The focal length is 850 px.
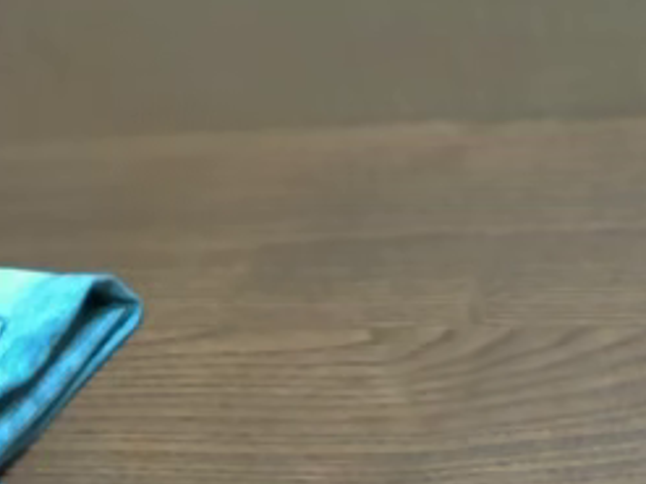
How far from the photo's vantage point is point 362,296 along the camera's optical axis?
432 millimetres

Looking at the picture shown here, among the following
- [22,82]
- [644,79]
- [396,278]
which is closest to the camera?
[396,278]

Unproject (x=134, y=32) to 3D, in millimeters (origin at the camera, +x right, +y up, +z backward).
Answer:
(-132, 150, -626)

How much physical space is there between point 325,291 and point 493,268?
0.088 metres

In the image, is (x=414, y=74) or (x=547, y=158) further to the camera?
(x=414, y=74)

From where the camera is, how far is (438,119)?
24.17 inches

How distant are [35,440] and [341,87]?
33.8cm

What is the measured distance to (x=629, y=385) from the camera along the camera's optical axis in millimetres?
344

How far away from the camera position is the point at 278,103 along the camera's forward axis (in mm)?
633

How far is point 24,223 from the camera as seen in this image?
0.564 metres

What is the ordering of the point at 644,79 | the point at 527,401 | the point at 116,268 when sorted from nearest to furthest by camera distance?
1. the point at 527,401
2. the point at 116,268
3. the point at 644,79

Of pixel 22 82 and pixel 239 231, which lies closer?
pixel 239 231

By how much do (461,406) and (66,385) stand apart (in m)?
0.176

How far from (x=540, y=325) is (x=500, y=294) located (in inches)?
1.25

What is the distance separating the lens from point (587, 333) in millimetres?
378

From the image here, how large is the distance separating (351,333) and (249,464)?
0.290ft

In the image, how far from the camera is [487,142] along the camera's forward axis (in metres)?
0.568

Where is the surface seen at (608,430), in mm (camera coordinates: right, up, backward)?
(113, -74, -325)

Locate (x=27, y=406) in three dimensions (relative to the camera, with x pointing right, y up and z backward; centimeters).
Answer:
(-12.1, -6.8, -37.0)

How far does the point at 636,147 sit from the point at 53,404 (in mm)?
373

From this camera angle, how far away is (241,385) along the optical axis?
38.6 centimetres

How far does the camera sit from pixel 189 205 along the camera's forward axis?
1.813 feet
